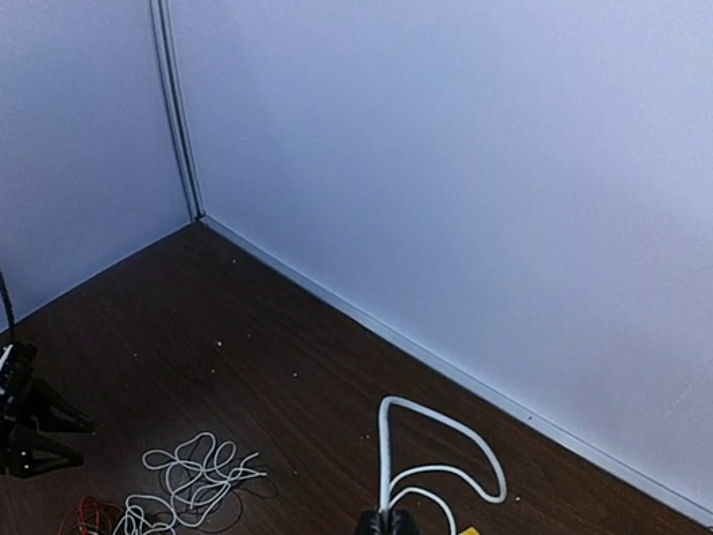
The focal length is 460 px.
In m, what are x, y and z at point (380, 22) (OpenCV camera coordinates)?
(0.024, -0.274, 0.463)

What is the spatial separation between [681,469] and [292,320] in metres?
0.60

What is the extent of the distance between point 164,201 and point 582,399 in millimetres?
906

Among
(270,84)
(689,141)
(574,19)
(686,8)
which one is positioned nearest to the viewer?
(686,8)

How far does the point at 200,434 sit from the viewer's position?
54.9 centimetres

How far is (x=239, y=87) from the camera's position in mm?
704

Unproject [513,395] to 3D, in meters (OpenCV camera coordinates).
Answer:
(0.214, 0.173, 0.582)

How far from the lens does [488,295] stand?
0.54 m

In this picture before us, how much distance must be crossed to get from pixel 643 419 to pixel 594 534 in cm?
14.7

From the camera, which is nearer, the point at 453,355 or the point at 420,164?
the point at 420,164

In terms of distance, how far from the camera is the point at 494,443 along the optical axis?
525 mm

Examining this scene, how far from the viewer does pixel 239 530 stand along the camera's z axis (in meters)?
0.44

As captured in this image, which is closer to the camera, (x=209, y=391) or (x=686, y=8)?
(x=686, y=8)

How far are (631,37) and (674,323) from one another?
273 mm

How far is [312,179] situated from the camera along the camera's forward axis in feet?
2.23

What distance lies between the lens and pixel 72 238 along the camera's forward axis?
824mm

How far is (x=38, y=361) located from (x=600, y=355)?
84.5cm

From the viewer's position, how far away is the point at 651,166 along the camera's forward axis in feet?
1.10

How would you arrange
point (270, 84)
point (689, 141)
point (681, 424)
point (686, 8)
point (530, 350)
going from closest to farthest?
point (686, 8), point (689, 141), point (681, 424), point (530, 350), point (270, 84)

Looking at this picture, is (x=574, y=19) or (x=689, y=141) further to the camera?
(x=574, y=19)

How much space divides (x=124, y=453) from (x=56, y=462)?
15.8cm

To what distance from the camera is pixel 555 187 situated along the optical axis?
414 mm

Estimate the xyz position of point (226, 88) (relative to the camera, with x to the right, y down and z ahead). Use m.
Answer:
(-0.227, -0.310, 0.733)
